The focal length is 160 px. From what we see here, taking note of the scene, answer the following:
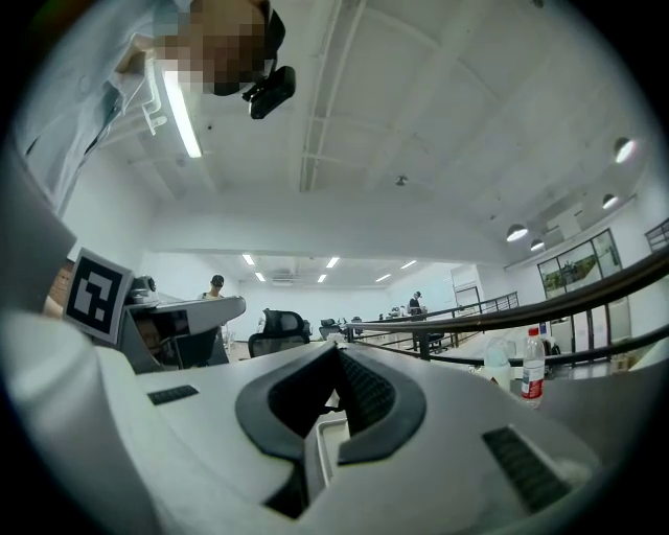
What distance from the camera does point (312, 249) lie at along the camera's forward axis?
249.8cm

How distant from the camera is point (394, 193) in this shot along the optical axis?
3211mm

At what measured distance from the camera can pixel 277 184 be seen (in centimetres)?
268.7

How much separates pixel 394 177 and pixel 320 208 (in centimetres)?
156.8

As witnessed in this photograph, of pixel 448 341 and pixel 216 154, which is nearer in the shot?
pixel 216 154

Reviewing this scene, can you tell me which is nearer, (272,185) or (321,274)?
(272,185)

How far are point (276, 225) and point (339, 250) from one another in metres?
1.12

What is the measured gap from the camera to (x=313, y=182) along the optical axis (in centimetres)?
259.2

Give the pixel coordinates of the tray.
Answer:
(325, 437)

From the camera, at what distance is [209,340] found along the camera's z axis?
0.486ft

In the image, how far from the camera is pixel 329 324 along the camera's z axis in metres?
3.14

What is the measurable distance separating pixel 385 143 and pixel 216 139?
2.58 m

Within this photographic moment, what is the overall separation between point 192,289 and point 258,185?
297.4 cm

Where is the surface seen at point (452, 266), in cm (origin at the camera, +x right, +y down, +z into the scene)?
(387.1, 10.4, 451.6)

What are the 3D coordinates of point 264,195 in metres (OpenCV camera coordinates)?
(-1.250, -1.216, 2.559)

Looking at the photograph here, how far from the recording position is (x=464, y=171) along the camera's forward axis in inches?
95.70

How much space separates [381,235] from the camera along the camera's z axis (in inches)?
112.49

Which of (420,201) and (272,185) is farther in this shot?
(420,201)
